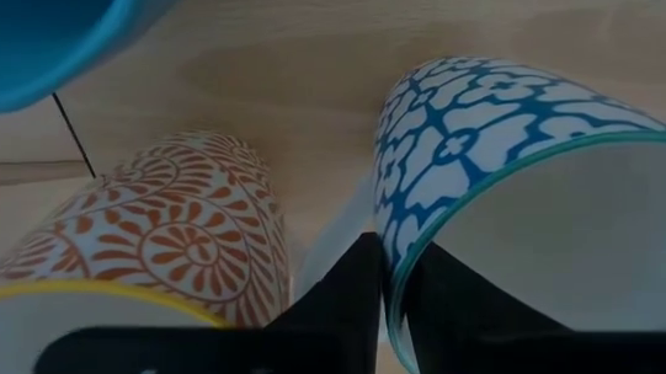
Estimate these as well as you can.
farther from camera: the point at (408,87) than the point at (64,288)? Answer: Yes.
how far apart the point at (64,288) and the point at (554,244)
Answer in mm. Just the number. Answer: 144
Next, the distance between the point at (408,87) and the point at (625,258). Answer in mm. Just the number. Answer: 91
Camera-to-point at (165,236) range in mm? Just the number. Answer: 98
Which is the more faraway one, the point at (554,244) or the point at (397,325)? Answer: point at (554,244)
How far does the point at (625,258) lie from the point of view of this shot in mm? Just the number. Answer: 122
